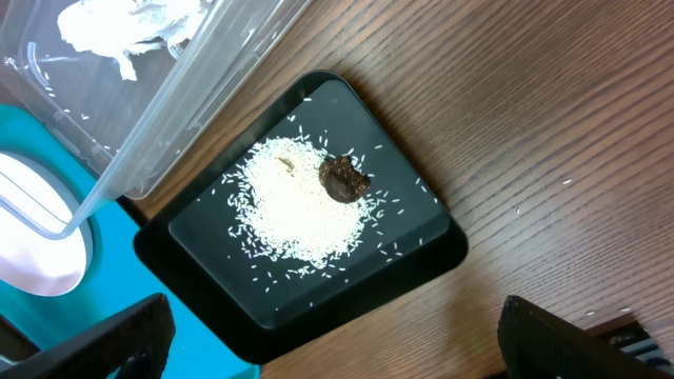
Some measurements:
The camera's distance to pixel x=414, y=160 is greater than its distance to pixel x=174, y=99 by 6.8cm.
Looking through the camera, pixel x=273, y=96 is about 28.8cm away.
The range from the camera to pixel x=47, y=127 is 33.2cm.
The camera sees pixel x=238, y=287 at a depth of 37.5cm.
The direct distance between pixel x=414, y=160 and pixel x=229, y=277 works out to 23.5cm.
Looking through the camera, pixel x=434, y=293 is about 32.9cm away.
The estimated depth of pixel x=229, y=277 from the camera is 37.2cm.
